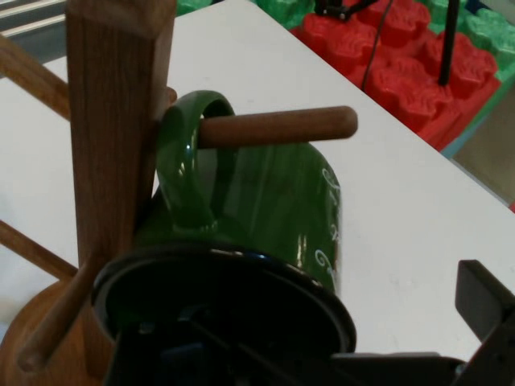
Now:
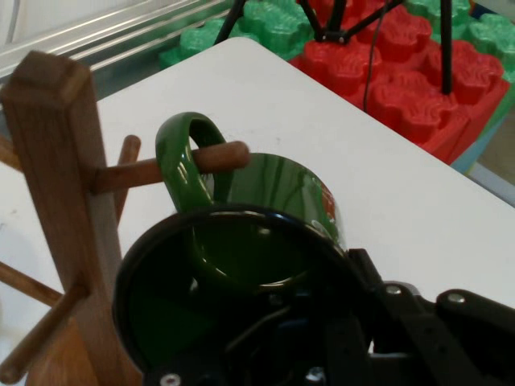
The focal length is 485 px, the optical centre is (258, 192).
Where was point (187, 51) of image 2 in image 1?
[181, 8]
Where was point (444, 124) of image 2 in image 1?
[437, 115]
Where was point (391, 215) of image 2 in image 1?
[389, 203]
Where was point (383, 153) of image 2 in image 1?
[383, 138]
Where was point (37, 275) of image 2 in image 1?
hidden
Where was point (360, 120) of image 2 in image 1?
[361, 101]
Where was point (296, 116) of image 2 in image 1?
[297, 90]
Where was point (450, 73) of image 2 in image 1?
[449, 65]
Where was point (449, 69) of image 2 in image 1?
[449, 61]
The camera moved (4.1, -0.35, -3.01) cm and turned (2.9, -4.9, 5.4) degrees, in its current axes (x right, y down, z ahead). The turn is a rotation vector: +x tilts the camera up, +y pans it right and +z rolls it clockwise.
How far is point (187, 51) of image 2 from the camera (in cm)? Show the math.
Same point in image 1: (181, 8)
Lens distortion: small
Without the rotation = (181, 8) rotated by (-2.9, 4.9, -5.4) degrees = (209, 43)
Shift in x = 209 − 187 = 22 px
Pixels from centre = 209 − 258 = -49 px
Depth = (focal length × move right − pixels from centre × move ahead) ÷ shift = (485 × 4.1 − (-49) × (-3.01)) ÷ 22 = (1988.5 − 147.49) ÷ 22 = 1841.01 ÷ 22 = 83.7 cm
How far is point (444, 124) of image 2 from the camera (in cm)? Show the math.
Same point in image 1: (437, 115)
Lens distortion: small
Without the rotation = (437, 115) rotated by (-2.9, 4.9, -5.4) degrees = (477, 119)
Shift in x = 477 − 444 = 33 px
Pixels from centre = 477 − 258 = 219 px
Depth = (focal length × move right − pixels from centre × move ahead) ÷ shift = (485 × 4.1 − 219 × (-3.01)) ÷ 33 = (1988.5 − (-659.19)) ÷ 33 = 2647.69 ÷ 33 = 80.2 cm
